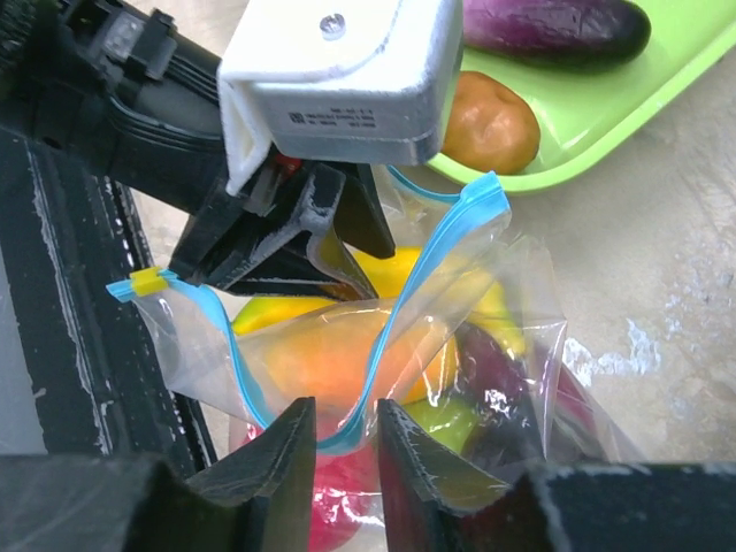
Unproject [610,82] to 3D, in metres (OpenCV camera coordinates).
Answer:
(0.159, -0.128, 0.333)

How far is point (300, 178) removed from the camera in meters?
0.156

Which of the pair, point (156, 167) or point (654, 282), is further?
point (654, 282)

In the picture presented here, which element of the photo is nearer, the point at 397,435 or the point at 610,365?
the point at 397,435

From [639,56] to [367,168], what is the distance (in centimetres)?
23.0

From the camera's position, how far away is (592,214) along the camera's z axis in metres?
0.325

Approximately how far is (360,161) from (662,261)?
0.267 metres

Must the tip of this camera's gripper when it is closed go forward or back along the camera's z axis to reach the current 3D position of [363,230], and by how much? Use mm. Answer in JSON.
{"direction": "forward", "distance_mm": 103}

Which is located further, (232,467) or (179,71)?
(179,71)

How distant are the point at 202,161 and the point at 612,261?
0.260 metres

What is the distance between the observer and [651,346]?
304mm

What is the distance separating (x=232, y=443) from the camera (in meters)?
0.344

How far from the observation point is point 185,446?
348 mm

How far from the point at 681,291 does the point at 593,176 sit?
8.9cm

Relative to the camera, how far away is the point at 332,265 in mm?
201

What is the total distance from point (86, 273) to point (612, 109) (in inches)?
15.83

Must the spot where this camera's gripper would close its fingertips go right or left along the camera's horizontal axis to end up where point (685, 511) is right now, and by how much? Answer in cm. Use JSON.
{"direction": "right", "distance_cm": 2.7}

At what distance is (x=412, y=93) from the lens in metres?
0.095

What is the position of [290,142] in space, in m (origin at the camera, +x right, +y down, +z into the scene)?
(-0.018, -0.031, 0.117)

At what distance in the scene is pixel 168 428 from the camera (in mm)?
353

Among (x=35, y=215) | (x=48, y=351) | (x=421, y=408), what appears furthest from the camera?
(x=35, y=215)

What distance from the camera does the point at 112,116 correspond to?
6.04 inches

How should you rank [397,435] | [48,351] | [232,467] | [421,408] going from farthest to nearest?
[48,351] > [421,408] > [397,435] > [232,467]

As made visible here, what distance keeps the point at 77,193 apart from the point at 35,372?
0.483 feet

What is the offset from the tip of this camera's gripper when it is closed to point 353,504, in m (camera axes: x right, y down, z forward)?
(-0.001, 0.087, 0.124)

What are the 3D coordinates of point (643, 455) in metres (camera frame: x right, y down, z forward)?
(0.161, 0.106, 0.294)

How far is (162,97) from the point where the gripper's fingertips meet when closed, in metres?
0.112
